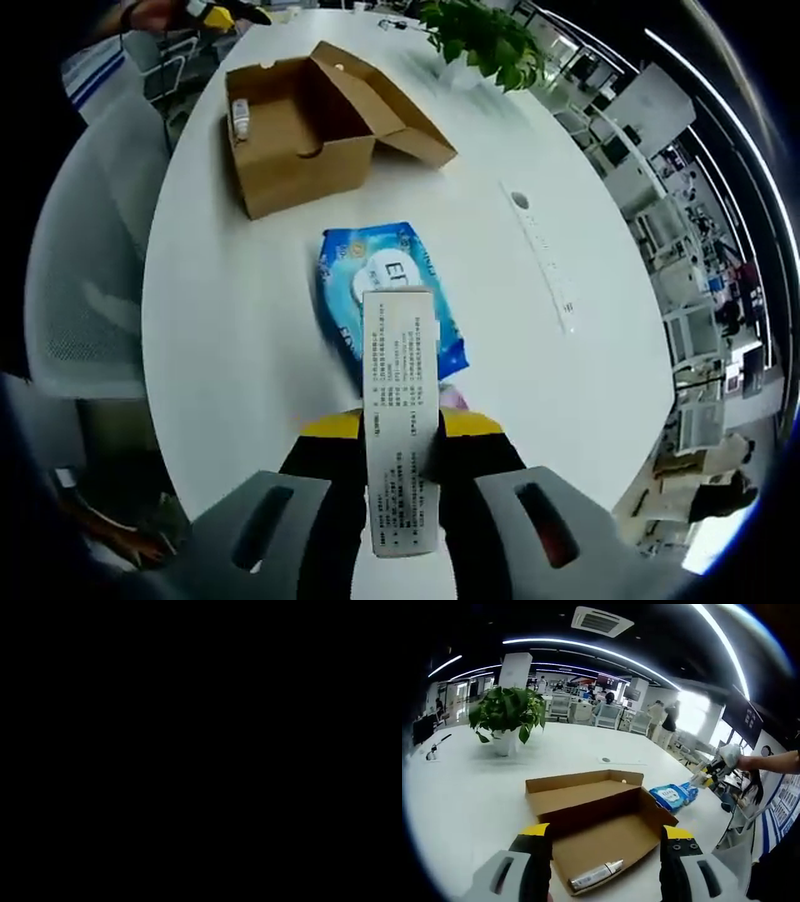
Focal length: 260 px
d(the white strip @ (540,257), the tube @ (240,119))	21.4 in
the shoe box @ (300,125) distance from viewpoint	13.7 in
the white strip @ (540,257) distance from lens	15.8 in
